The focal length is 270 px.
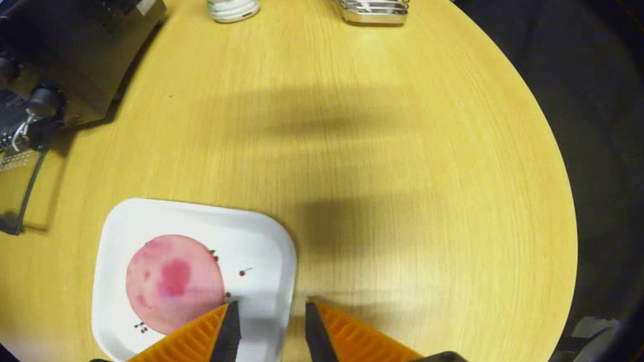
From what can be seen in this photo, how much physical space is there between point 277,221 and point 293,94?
118 mm

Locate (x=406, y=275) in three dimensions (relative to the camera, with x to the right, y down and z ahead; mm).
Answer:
(56, 66, 155)

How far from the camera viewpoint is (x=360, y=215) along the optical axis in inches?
6.76

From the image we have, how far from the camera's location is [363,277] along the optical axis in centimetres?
15.8

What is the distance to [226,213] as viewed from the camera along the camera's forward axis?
0.556ft

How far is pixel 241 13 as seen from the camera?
0.827 ft

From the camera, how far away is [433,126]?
187mm

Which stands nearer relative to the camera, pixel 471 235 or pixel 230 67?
pixel 471 235

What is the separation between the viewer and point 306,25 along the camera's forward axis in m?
0.245

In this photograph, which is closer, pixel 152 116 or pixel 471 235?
pixel 471 235

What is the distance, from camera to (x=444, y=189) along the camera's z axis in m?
0.171

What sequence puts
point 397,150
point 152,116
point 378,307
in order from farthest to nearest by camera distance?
point 152,116
point 397,150
point 378,307

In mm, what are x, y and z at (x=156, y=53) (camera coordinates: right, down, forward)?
(-203, -198, 266)

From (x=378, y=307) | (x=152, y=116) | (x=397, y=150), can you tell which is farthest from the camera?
(x=152, y=116)

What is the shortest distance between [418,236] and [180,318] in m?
0.169

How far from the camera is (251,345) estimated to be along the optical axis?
0.467 feet

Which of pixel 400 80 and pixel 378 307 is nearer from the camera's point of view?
pixel 378 307

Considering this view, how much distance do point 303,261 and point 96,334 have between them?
0.638ft

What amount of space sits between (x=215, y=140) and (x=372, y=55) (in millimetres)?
162

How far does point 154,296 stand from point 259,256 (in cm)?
8.5

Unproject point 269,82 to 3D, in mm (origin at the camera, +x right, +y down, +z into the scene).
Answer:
(-42, -100, 218)

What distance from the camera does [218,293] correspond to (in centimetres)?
15.3

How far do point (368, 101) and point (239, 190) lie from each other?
0.124 m
